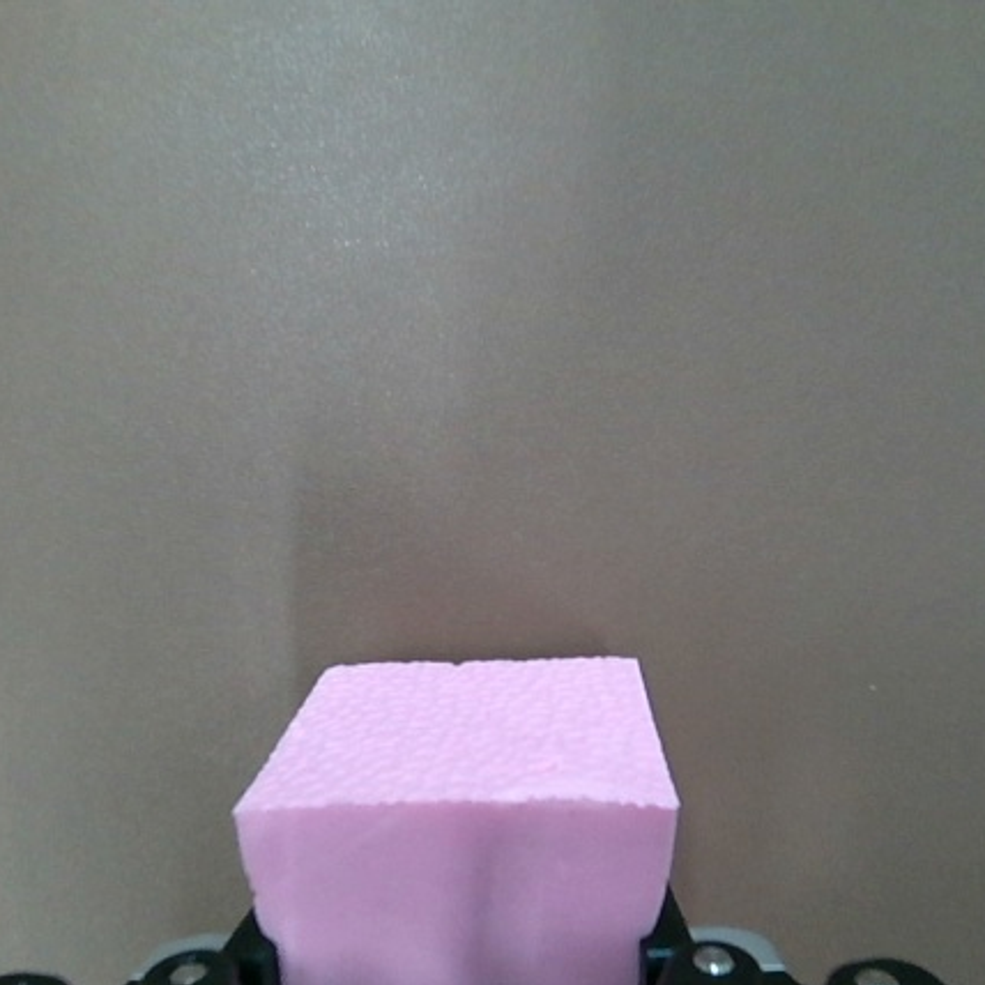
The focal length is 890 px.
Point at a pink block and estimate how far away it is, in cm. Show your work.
Position in the image: (459, 827)
Endpoints: (252, 881), (666, 881)
Apparent size = 666 - 252 = 414 px
Real size ≈ 5.6 cm
Depth = focal length * real size / apparent size = 890 * 5.6 / 414 = 12.0 cm
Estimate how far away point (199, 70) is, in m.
0.17
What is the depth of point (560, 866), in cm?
12.0
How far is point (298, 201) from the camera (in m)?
0.17
